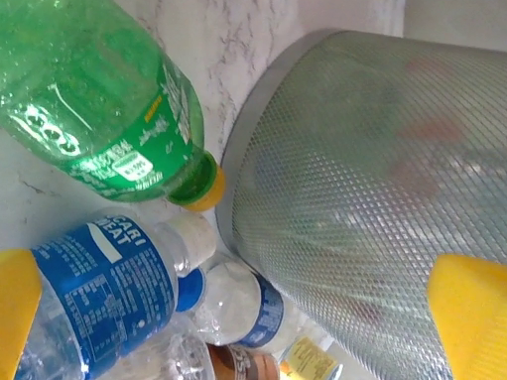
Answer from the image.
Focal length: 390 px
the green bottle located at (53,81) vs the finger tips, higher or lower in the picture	Higher.
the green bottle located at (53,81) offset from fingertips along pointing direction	1.4 inches.
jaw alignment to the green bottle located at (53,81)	2.0 inches left / 1.4 inches up.
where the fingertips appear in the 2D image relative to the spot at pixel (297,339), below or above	Above.
